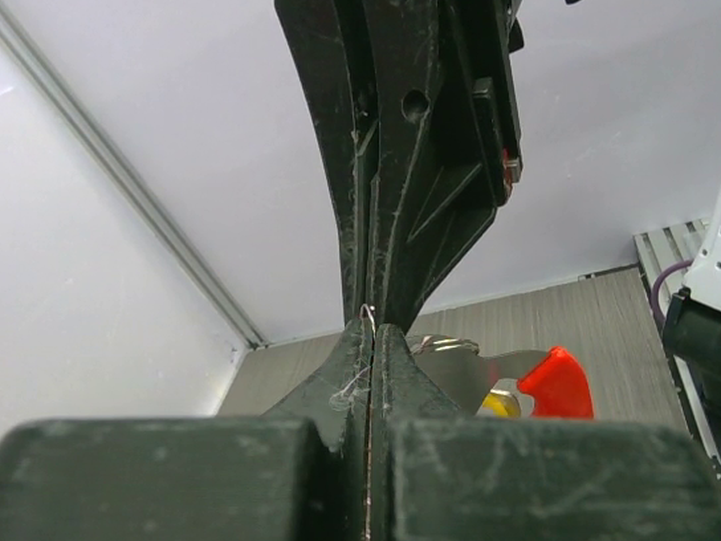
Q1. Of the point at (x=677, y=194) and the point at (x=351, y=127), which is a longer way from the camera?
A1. The point at (x=677, y=194).

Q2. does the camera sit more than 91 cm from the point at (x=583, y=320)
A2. Nope.

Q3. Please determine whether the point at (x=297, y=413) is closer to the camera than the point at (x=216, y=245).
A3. Yep.

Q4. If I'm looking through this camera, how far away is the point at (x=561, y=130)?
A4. 68.6 cm.

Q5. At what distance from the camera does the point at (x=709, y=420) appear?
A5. 49.8 cm.

